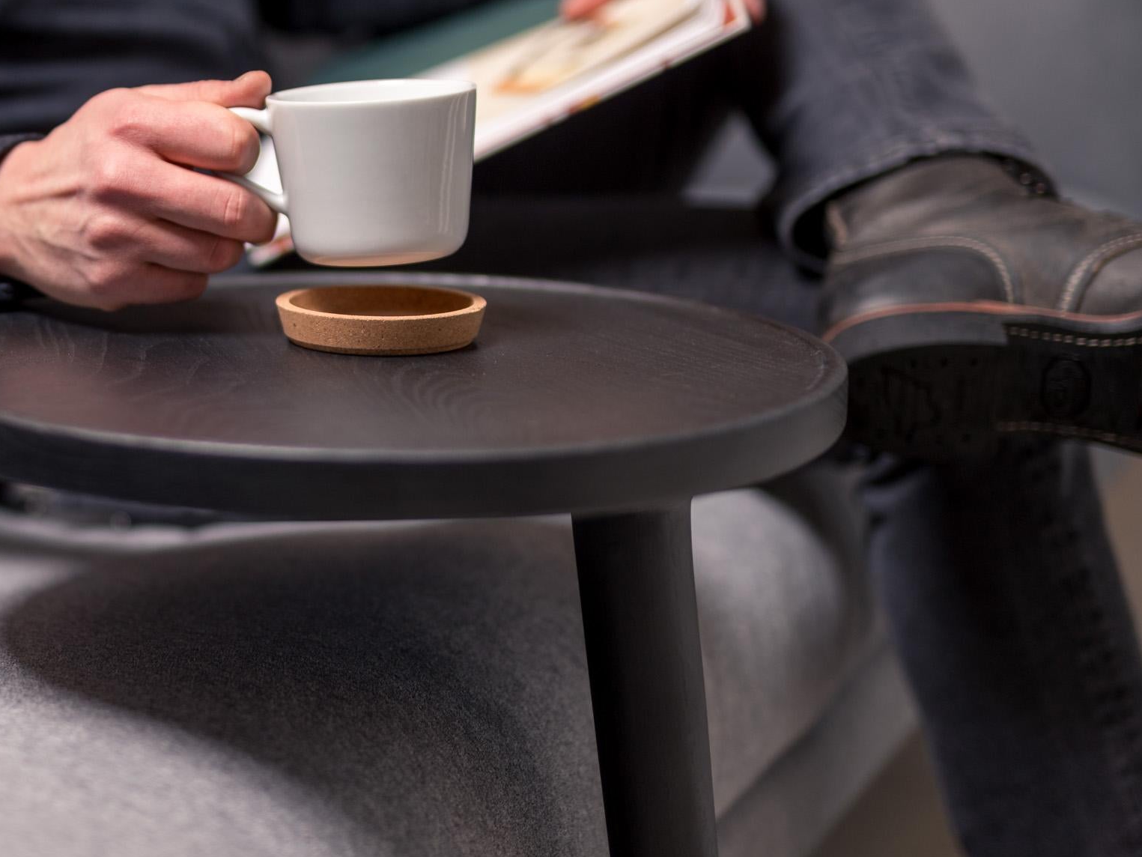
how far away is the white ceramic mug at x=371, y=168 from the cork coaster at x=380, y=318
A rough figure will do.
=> Best guess: 8 cm.
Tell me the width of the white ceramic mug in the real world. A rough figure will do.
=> About 8 cm across.
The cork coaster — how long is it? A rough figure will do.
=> Approximately 9 cm.
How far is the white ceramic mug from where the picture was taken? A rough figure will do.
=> Maybe 111 cm.
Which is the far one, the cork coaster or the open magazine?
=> The open magazine, it's more distant.
